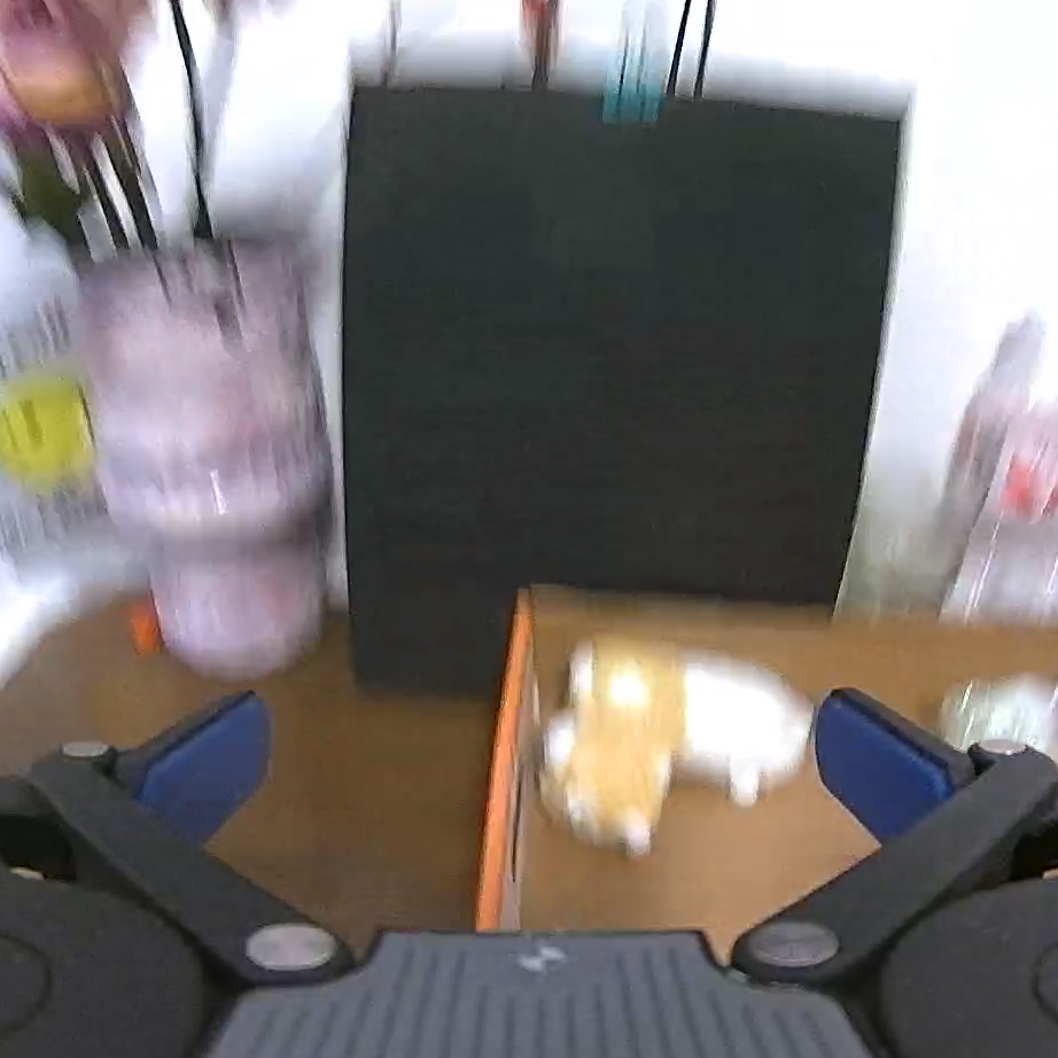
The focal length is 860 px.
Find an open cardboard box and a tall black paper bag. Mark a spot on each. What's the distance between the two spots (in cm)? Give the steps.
Open cardboard box: pixel (499, 808), depth: about 29.9 cm
Tall black paper bag: pixel (608, 360), depth: about 38.8 cm
Offset in the image plane: about 18.1 cm
Depth offset = 38.8 - 29.9 = 8.9 cm
Straight-line distance = sqrt(offset in the image plane^2 + depth offset^2) = sqrt(18.1^2 + 8.9^2) = 20.2 cm
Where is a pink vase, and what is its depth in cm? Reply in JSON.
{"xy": [207, 452], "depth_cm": 40.2}
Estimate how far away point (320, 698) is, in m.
0.46
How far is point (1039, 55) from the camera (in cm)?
39.1
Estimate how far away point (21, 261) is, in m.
0.44
